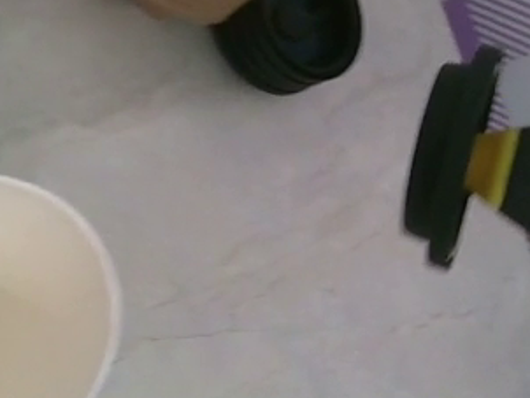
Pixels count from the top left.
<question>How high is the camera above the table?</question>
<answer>The camera is at 0.326 m.</answer>
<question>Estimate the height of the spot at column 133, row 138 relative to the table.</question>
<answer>Its height is 0.000 m.</answer>
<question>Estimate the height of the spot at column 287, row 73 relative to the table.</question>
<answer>It's 0.041 m up.</answer>
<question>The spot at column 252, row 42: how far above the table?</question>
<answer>It's 0.038 m up.</answer>
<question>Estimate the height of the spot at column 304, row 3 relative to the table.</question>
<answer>It's 0.043 m up.</answer>
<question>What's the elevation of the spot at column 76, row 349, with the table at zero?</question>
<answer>It's 0.093 m up.</answer>
